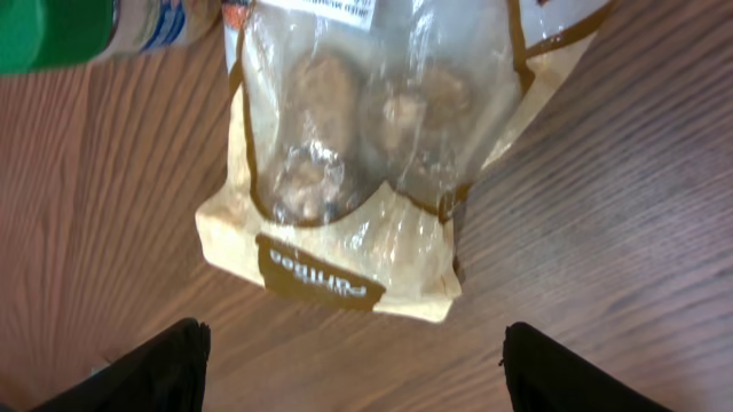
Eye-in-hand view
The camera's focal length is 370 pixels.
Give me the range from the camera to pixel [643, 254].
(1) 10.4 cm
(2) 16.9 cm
(2)
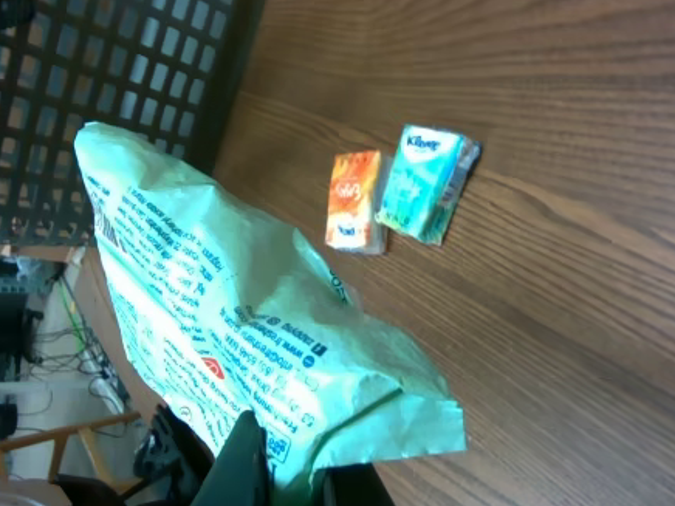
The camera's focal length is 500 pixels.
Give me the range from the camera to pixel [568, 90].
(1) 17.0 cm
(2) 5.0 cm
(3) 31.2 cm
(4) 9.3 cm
(3)
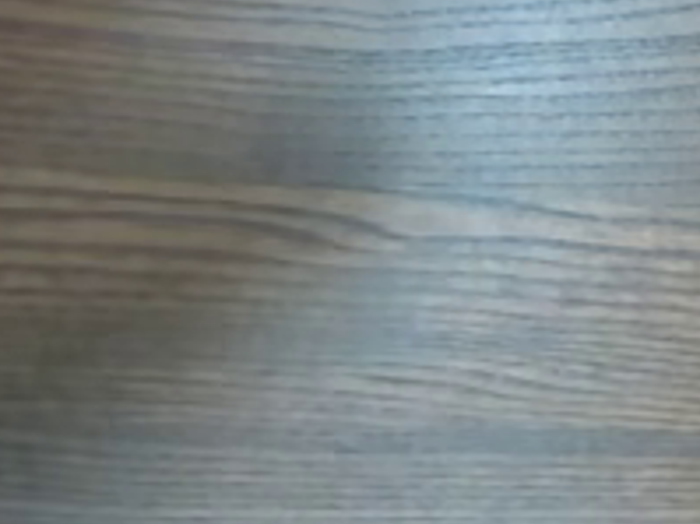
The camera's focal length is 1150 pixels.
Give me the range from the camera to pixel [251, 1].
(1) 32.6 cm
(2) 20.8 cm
(1)
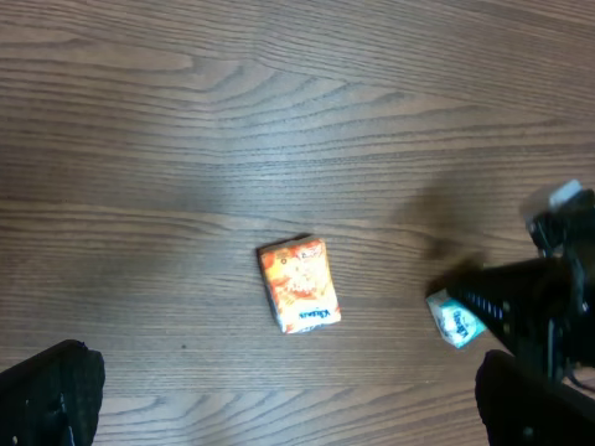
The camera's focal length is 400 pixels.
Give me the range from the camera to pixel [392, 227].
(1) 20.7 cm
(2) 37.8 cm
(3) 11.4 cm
(2)
